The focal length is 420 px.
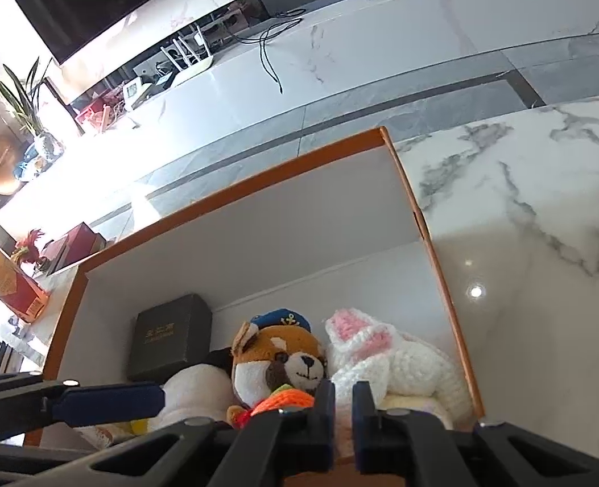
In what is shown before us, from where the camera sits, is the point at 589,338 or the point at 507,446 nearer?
the point at 507,446

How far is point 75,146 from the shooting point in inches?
73.91

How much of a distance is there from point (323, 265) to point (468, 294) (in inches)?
4.92

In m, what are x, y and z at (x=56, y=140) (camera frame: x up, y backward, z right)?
(0.561, -1.923, -1.275)

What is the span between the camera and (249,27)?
1.666m

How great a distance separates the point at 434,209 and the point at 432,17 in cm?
129.0

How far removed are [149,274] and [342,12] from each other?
1392 mm

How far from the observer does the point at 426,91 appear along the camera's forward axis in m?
1.339

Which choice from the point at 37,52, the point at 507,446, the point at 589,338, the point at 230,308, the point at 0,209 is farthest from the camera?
the point at 0,209

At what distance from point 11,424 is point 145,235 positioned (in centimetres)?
21.0

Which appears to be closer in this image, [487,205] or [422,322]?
[422,322]

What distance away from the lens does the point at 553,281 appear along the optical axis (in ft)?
0.871

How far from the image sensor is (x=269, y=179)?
0.995 ft

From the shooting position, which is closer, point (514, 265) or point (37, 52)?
point (514, 265)

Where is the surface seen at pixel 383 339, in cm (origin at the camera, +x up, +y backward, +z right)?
(-4.8, -20.8, 4.2)

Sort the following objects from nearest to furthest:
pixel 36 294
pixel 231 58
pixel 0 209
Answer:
pixel 36 294, pixel 231 58, pixel 0 209

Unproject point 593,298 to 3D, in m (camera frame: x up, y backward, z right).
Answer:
(-0.033, -0.242, 0.202)

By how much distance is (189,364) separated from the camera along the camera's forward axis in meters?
0.330

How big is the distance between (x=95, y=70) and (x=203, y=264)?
1.920 meters

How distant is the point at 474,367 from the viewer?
253 millimetres

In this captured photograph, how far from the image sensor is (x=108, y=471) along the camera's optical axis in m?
0.067

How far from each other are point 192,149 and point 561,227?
1712 millimetres

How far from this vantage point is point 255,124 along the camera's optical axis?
5.622 feet
